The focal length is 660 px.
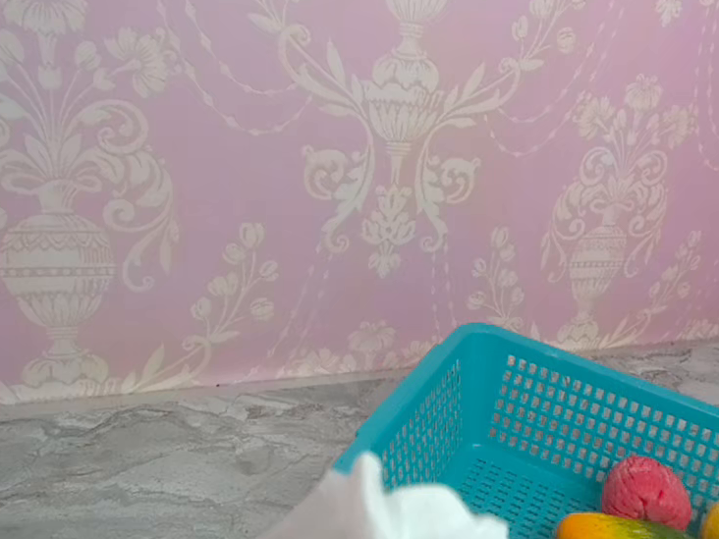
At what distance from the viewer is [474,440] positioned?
0.611 metres

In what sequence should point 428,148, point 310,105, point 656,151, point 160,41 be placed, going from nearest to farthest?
1. point 160,41
2. point 310,105
3. point 428,148
4. point 656,151

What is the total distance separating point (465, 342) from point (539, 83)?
263 millimetres

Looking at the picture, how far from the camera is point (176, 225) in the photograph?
0.625 meters

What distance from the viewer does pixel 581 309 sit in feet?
2.618

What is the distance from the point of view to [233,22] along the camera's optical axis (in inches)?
22.33

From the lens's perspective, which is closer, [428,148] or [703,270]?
[428,148]

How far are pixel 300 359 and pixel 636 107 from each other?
1.469 ft

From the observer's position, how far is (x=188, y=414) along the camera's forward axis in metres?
0.634

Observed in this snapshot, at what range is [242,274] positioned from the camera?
0.660 m

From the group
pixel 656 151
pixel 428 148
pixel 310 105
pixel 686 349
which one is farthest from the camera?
pixel 686 349

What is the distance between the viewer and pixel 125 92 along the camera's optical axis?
57.0 centimetres

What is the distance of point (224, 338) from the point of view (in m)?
0.683

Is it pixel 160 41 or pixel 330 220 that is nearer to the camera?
pixel 160 41

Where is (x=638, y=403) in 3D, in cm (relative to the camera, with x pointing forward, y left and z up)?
(54.1, -24.4, -10.9)

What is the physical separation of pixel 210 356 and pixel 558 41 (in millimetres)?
451

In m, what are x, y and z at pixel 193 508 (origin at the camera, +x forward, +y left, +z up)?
(0.537, 0.120, -0.169)

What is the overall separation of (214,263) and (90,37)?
19.8cm

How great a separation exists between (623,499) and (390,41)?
41.8cm

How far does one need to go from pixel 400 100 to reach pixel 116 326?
31.9 cm

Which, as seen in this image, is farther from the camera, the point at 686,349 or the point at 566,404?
the point at 686,349

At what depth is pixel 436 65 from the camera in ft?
2.038

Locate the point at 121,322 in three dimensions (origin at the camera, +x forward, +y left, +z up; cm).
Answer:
(65.0, 20.5, -4.5)
